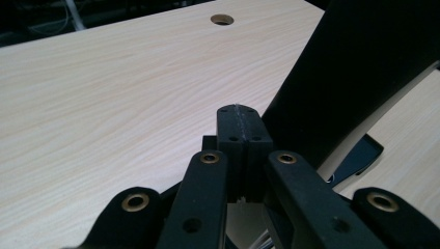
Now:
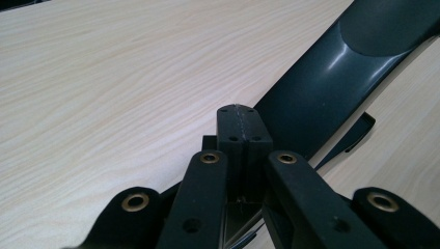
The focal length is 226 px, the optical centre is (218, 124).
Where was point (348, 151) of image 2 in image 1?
[358, 174]
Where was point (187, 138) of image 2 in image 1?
hidden
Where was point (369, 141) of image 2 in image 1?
[378, 167]
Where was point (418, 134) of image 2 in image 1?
[424, 163]
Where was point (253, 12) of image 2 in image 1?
[273, 44]
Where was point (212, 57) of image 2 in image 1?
[237, 83]
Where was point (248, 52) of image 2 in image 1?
[269, 80]
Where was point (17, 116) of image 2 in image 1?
[71, 127]
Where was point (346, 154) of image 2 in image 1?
[356, 176]
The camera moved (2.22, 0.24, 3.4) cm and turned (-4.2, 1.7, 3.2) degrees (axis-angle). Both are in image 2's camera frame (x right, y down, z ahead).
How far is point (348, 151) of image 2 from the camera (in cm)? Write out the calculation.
Same point in image 1: (358, 174)
Lens distortion: small
With the camera's turn undone = (358, 174) rotated by (4.2, -1.7, -3.2) degrees = (349, 149)
Disparity in y = 149 - 151 = -2 px, too small to triangulate
Depth by eye ≈ 23.1 cm
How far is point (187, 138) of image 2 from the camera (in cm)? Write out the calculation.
Same point in image 1: hidden, so can't triangulate
Depth by eye ≈ 22.8 cm
